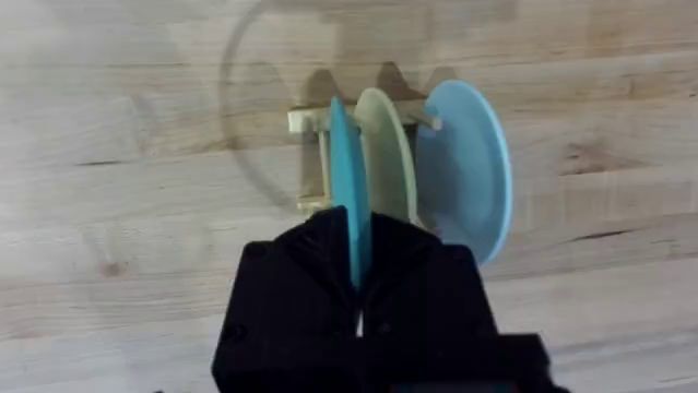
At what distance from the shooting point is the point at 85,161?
287 millimetres

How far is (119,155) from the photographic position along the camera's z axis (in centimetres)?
28.9

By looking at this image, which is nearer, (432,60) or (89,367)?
(432,60)

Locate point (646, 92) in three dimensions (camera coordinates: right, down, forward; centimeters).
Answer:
(23.4, -8.2, 31.1)

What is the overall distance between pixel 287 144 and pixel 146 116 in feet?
0.327

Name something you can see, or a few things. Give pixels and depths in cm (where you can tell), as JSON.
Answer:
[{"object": "turquoise plate", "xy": [343, 174]}, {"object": "cream plate", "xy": [383, 153], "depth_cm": 22.0}, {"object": "pale blue plate", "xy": [463, 169], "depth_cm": 23.1}, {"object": "dish rack", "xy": [324, 164]}]

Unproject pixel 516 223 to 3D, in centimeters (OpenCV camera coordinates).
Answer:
(14.0, 2.2, 33.5)

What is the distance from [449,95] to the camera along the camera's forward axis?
9.28 inches

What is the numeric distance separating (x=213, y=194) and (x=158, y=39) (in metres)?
0.113

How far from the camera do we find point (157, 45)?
26.9cm

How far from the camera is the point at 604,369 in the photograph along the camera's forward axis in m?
0.392

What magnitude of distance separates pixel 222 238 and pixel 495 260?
0.749ft

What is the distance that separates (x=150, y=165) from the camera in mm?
293

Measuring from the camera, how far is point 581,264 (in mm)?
353

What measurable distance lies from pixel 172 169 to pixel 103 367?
18.6cm

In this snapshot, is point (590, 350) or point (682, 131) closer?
point (682, 131)

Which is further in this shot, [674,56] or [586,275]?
[586,275]

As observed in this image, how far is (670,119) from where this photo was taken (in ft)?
1.049
